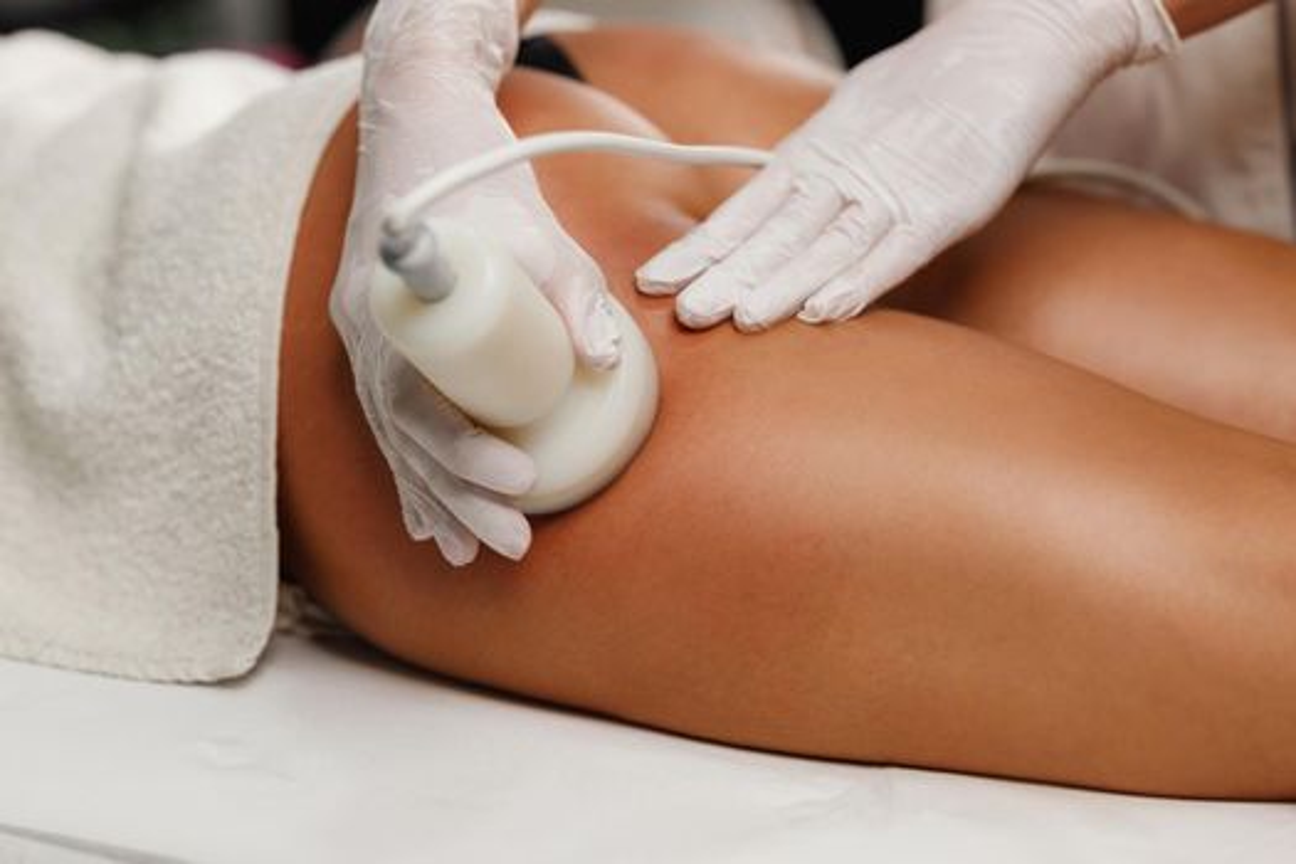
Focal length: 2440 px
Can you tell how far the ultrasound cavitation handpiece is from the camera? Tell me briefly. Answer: Measured from the camera, the ultrasound cavitation handpiece is 1.094 m away.
